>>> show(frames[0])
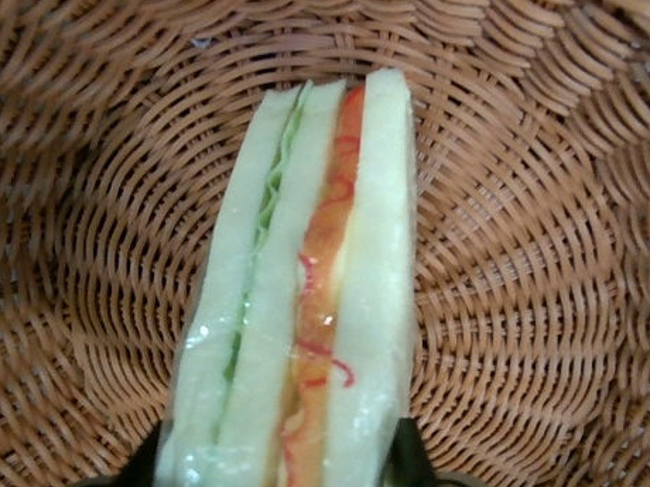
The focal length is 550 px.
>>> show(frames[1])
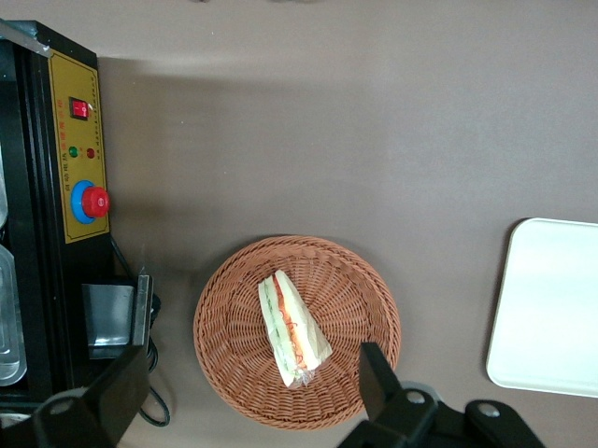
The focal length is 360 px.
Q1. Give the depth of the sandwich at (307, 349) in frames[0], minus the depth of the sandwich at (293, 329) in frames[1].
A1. -13.4 inches.

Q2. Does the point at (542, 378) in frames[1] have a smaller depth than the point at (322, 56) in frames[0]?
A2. No.

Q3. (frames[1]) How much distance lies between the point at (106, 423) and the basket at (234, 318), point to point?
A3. 17.8 inches.

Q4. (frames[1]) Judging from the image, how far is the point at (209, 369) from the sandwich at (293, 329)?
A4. 6.1 inches.

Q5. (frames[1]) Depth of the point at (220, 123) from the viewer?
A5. 20.7 inches.

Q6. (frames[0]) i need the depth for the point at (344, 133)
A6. 5.9 inches.

